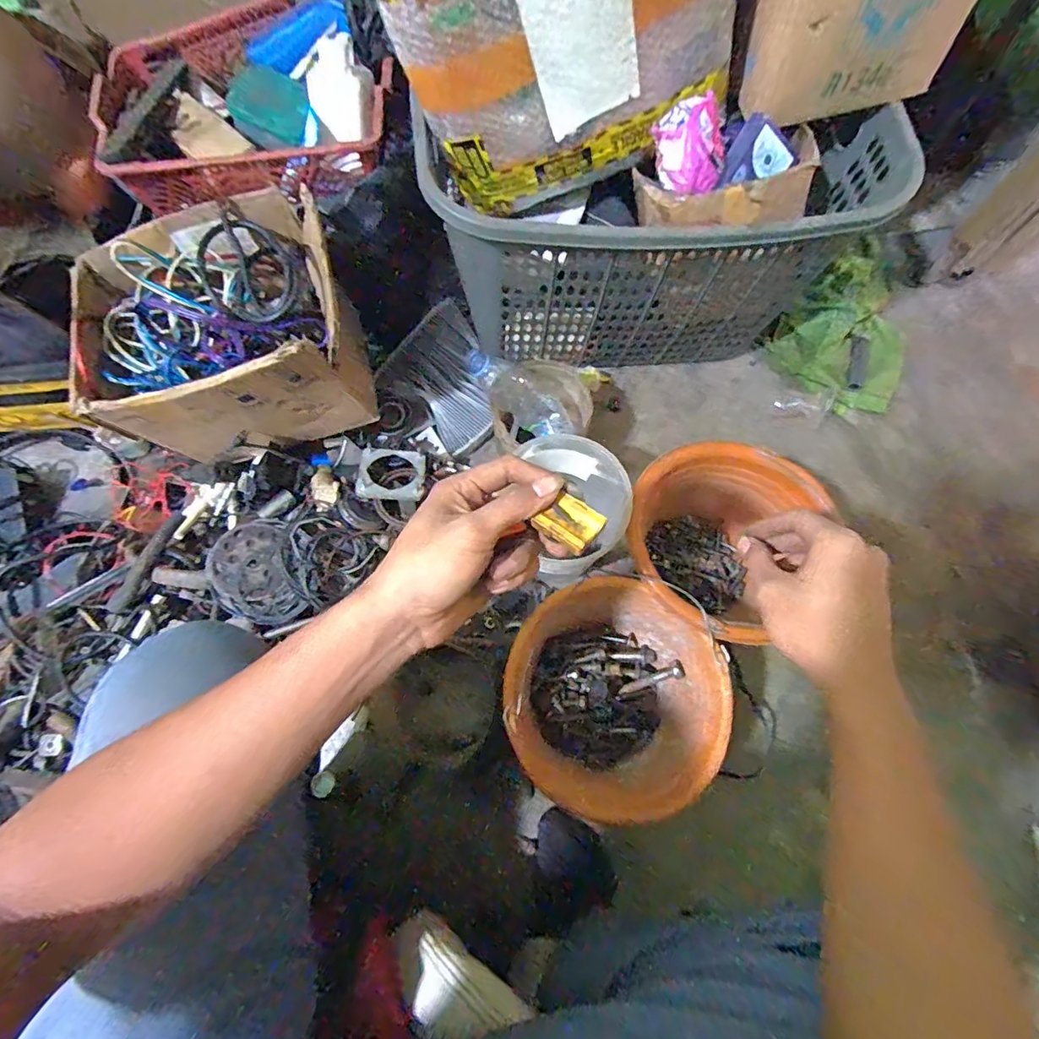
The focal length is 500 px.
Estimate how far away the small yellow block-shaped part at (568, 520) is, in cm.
30.3
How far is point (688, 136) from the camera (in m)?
0.55
